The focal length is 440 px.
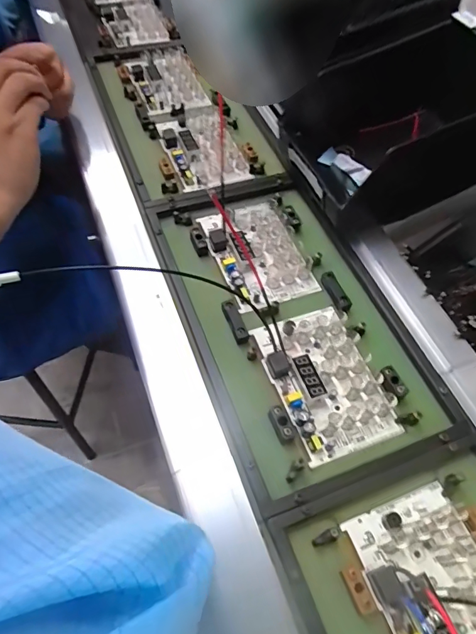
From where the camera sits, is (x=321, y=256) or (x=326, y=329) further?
(x=321, y=256)

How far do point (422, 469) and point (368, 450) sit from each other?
44 millimetres

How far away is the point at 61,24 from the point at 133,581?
1.452 metres

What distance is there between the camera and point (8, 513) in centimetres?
14.5

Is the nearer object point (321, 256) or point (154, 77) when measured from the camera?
point (321, 256)

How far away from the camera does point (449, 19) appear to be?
49.5 centimetres

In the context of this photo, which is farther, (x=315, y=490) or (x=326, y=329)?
(x=326, y=329)

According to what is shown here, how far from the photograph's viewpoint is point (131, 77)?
62.3 centimetres

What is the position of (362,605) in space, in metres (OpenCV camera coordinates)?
(0.085, 0.196, 0.301)

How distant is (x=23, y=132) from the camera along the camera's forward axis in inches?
16.22

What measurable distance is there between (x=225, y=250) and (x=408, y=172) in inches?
7.99

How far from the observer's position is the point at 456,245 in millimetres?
556

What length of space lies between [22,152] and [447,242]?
0.485 meters

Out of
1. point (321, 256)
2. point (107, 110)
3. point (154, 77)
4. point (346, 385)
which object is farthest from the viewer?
point (107, 110)

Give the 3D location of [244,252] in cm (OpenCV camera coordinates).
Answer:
(0.7, -6.7, 46.0)

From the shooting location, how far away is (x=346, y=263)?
46.5 centimetres

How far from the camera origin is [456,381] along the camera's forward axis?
0.406 metres

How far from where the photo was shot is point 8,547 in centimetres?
13.6

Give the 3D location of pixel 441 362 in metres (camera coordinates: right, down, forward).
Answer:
(0.191, 0.043, 0.416)

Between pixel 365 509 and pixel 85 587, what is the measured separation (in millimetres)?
267

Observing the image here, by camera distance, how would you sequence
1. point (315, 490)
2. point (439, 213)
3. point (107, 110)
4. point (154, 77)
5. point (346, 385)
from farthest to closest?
point (107, 110)
point (154, 77)
point (439, 213)
point (346, 385)
point (315, 490)

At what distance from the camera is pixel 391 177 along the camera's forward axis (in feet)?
1.450

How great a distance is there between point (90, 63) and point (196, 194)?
0.957 ft
